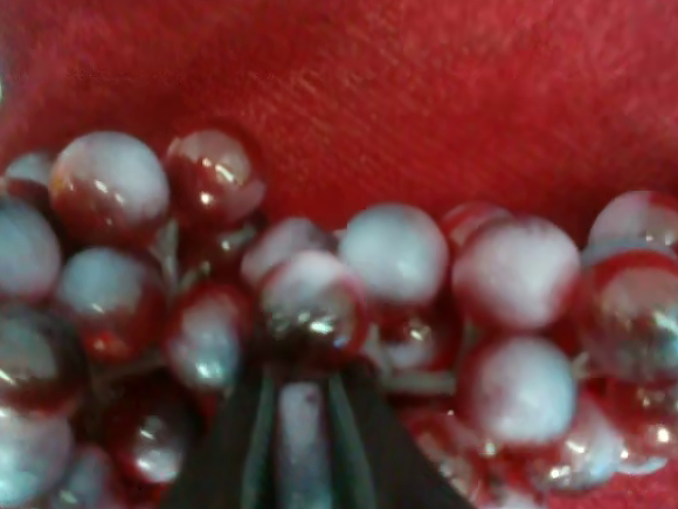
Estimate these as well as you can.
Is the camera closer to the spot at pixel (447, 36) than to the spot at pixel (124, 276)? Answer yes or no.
no
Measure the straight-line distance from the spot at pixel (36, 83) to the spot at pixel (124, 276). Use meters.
That's roughly 0.058 m.
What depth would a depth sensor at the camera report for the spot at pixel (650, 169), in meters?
Roughly 0.150 m.
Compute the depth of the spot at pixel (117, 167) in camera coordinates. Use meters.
About 0.129 m from the camera.
